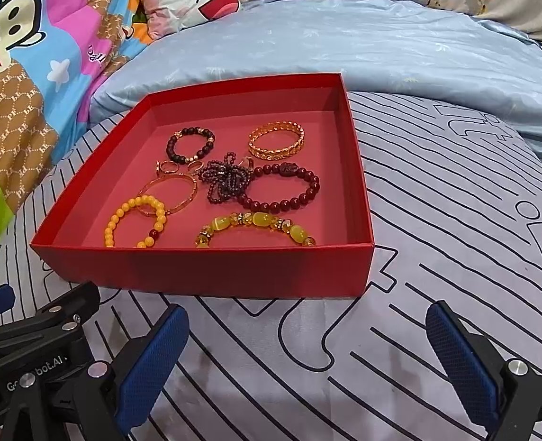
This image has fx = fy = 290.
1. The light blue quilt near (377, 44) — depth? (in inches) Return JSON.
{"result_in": 16.5}
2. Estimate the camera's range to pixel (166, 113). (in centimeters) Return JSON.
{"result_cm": 34.1}
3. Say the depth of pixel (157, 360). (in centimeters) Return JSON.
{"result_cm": 8.1}
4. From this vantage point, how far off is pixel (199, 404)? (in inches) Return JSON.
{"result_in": 5.3}
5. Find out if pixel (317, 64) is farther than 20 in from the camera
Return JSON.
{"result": false}
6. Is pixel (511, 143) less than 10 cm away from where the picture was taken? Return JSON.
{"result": false}
